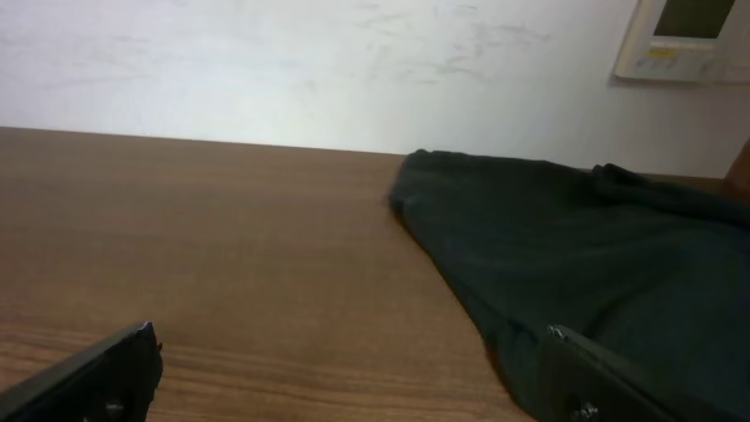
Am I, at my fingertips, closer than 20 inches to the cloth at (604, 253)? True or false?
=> true
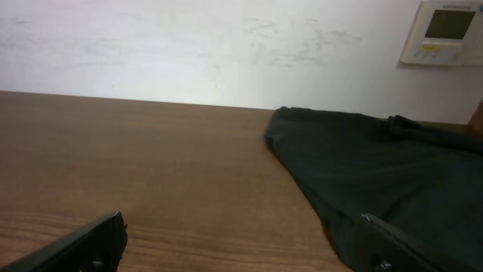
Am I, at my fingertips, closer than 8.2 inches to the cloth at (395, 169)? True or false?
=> false
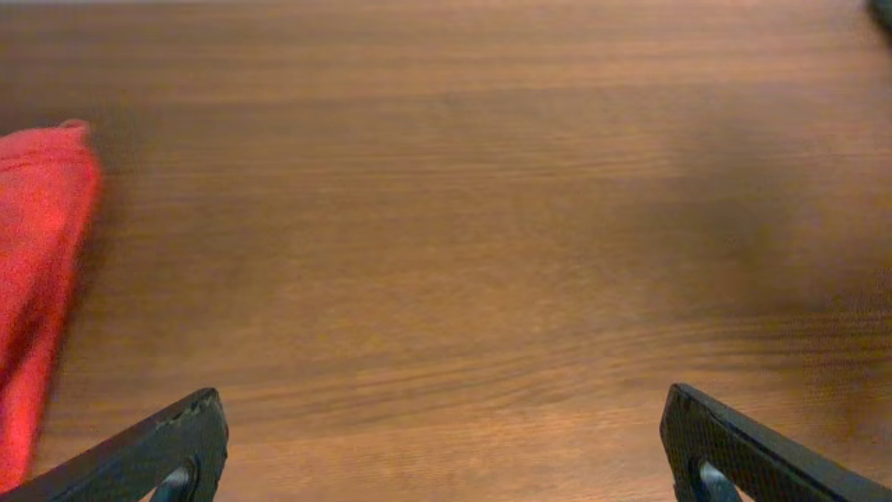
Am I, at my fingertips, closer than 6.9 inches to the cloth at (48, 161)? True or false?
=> false
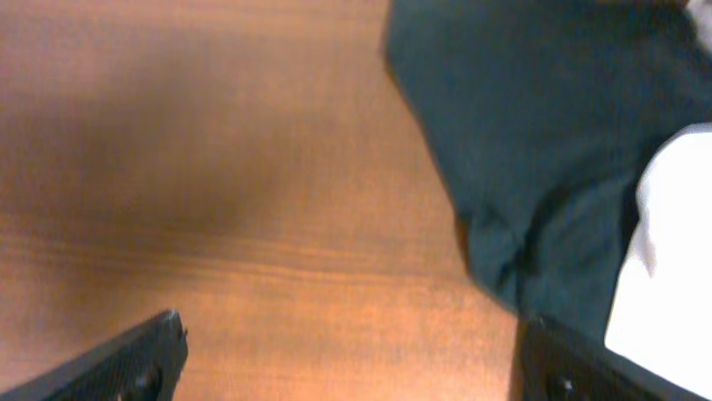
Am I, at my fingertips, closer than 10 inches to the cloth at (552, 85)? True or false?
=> false
